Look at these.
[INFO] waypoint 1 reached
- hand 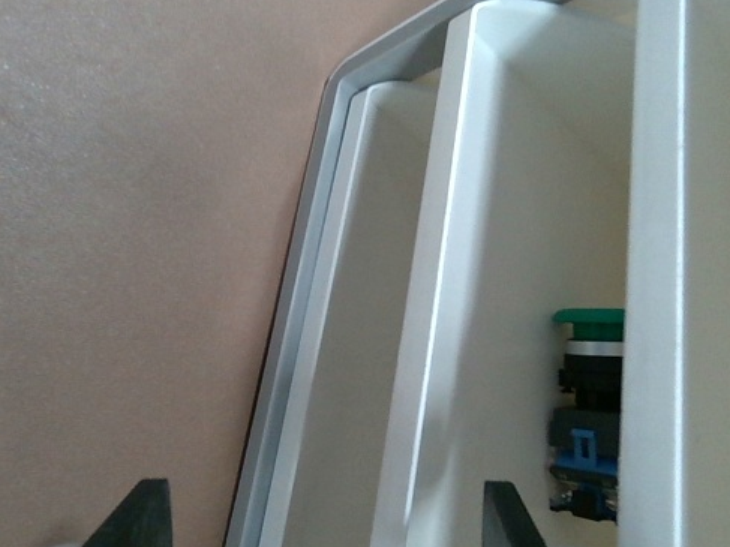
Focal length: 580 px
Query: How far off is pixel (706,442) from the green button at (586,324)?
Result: 6.6 centimeters
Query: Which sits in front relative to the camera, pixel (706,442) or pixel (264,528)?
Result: pixel (706,442)
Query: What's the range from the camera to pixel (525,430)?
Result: 20.3 centimeters
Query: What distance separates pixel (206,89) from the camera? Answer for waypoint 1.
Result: 23.4 centimeters
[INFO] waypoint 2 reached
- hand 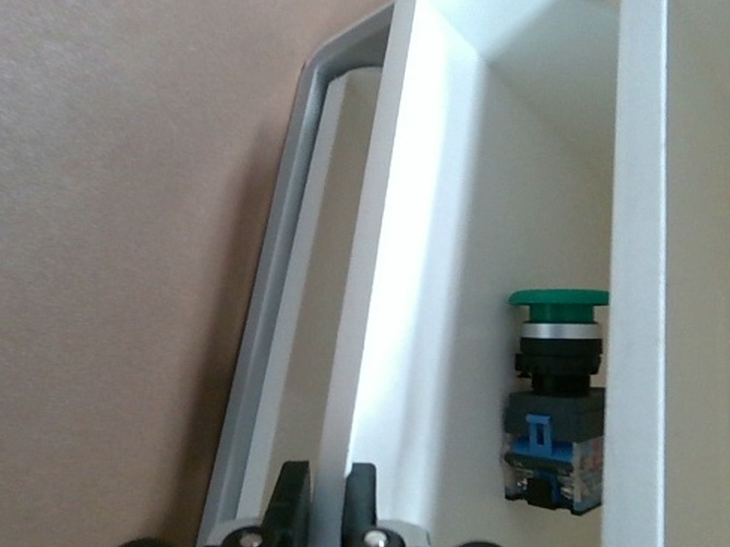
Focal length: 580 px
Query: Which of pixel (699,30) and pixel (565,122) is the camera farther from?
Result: pixel (565,122)
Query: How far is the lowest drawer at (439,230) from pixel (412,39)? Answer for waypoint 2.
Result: 6.2 centimeters
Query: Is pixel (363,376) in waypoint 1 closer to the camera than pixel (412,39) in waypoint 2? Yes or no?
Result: no
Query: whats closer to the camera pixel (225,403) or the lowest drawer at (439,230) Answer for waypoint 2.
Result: the lowest drawer at (439,230)
